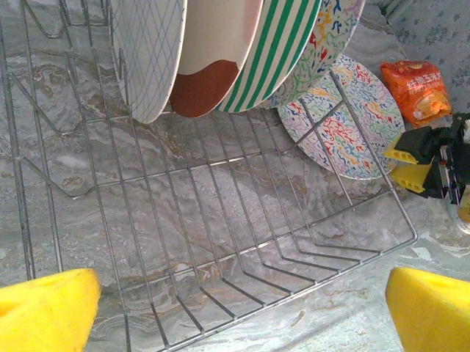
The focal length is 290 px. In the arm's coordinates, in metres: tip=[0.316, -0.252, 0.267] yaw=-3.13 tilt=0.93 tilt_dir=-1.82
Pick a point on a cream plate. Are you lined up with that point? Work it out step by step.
Cream plate: at (217, 37)
Going straight down, the gripper lands at: (168, 302)
Gap right in the picture ≈ 0.007 m
Gap up in the picture ≈ 0.226 m
Picture right, in the arm's axes = (cos(yaw), sin(yaw)) = (cos(-3.13), sin(-3.13)) = (-1.000, -0.012)
Picture up, in the arm's axes = (-sin(yaw), cos(yaw)) = (0.012, -1.000)
Move = gap right × picture right + gap up × picture up = 0.007 × (-1.000, -0.012) + 0.226 × (0.012, -1.000) = (-0.004, -0.226) m
Goal = tip + move = (0.316, -0.252) + (-0.004, -0.226) = (0.312, -0.478) m
Distance to move = √((-0.004)² + (-0.226)²) = 0.226 m
Lined up (within 0.02 m)? 0.226 ≥ 0.02, so no
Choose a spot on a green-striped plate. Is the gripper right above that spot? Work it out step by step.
Green-striped plate: at (283, 44)
Going straight down, the gripper lands at: (168, 302)
Gap right in the picture ≈ 0.071 m
Gap up in the picture ≈ 0.230 m
Picture right, in the arm's axes = (cos(yaw), sin(yaw)) = (cos(-3.13), sin(-3.13)) = (-1.000, -0.012)
Picture up, in the arm's axes = (-sin(yaw), cos(yaw)) = (0.012, -1.000)
Move = gap right × picture right + gap up × picture up = 0.071 × (-1.000, -0.012) + 0.230 × (0.012, -1.000) = (-0.068, -0.231) m
Goal = tip + move = (0.316, -0.252) + (-0.068, -0.231) = (0.248, -0.483) m
Distance to move = √((-0.068)² + (-0.231)²) = 0.241 m
Lined up (within 0.02 m)? 0.241 ≥ 0.02, so no
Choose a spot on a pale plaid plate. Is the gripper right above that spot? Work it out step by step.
Pale plaid plate: at (150, 51)
Going straight down, the gripper lands at: (168, 302)
Gap right in the picture ≈ -0.051 m
Gap up in the picture ≈ 0.218 m
Picture right, in the arm's axes = (cos(yaw), sin(yaw)) = (cos(-3.13), sin(-3.13)) = (-1.000, -0.012)
Picture up, in the arm's axes = (-sin(yaw), cos(yaw)) = (0.012, -1.000)
Move = gap right × picture right + gap up × picture up = -0.051 × (-1.000, -0.012) + 0.218 × (0.012, -1.000) = (0.054, -0.217) m
Goal = tip + move = (0.316, -0.252) + (0.054, -0.217) = (0.370, -0.469) m
Distance to move = √(0.054² + (-0.217)²) = 0.224 m
Lined up (within 0.02 m)? 0.224 ≥ 0.02, so no
